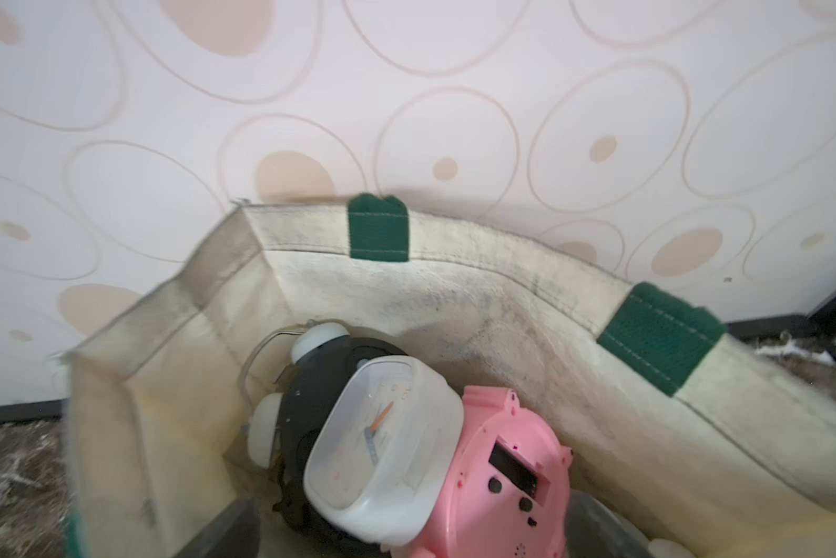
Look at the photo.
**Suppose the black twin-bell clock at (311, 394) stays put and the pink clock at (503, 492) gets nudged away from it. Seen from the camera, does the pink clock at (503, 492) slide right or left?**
Right.

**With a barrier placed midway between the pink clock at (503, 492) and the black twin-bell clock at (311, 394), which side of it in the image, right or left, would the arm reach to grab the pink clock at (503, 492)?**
Right.

